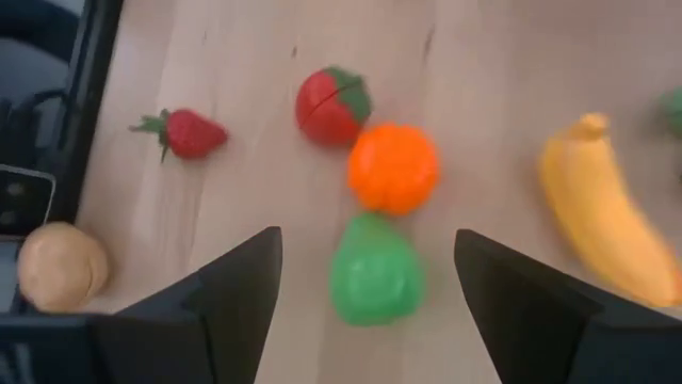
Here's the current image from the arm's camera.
Going left to right through the image, is the banana at (599, 222) the first of the banana at (599, 222) and the green pear at (374, 271) you would count?
no
Suppose wrapping paper unrolled sideways across the frame reached the green pear at (374, 271) first and the banana at (599, 222) second. Which edge, right or left, did it start at?
left
